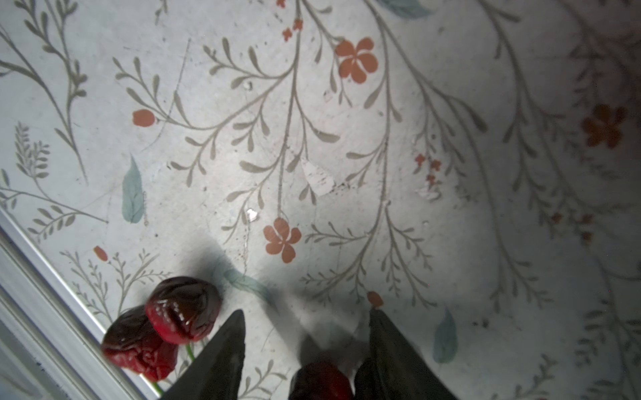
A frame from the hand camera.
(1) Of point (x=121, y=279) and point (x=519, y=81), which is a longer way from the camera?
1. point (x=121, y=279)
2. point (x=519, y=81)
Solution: 1
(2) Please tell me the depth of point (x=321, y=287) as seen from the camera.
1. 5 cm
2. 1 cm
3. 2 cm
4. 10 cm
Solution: 4
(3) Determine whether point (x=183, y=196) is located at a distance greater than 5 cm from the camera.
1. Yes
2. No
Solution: 1
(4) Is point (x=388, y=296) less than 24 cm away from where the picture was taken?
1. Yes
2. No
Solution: 1
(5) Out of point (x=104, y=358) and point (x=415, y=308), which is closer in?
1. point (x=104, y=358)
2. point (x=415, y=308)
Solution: 2
